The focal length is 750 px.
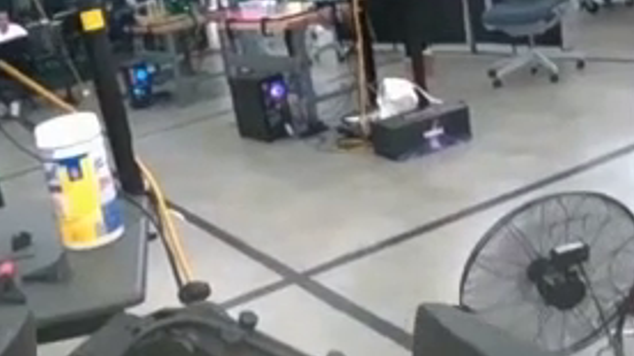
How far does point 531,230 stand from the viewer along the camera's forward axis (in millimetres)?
2299

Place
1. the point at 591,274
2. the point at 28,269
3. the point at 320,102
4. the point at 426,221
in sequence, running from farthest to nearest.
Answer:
1. the point at 320,102
2. the point at 426,221
3. the point at 591,274
4. the point at 28,269

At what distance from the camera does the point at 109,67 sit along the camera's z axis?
136.1 cm

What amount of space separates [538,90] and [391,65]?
102.5 cm

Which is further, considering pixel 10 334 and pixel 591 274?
pixel 591 274

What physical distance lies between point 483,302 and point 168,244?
1.19 metres

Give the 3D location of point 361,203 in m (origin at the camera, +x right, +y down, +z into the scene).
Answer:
(0.222, 0.142, 4.200)

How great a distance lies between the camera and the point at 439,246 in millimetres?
3509

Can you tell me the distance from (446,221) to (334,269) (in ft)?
2.17

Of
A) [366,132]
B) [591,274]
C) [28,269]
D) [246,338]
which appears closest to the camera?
[246,338]

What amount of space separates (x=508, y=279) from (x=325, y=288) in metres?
1.11

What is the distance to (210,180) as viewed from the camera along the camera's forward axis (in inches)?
196.75

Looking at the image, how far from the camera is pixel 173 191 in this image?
192.85 inches

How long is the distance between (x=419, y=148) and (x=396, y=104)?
1.251 feet

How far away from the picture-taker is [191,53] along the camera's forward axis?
6799mm

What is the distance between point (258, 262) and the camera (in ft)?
11.89

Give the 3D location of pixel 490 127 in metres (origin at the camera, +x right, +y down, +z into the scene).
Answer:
(1.075, -0.318, 5.138)

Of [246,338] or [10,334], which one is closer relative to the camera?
[10,334]

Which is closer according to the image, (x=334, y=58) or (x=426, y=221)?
(x=426, y=221)

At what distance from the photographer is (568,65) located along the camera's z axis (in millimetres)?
6112

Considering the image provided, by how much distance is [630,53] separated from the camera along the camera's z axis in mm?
6097

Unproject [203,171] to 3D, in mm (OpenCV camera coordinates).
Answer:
(-813, -48, 5232)

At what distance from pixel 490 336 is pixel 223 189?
473.1cm
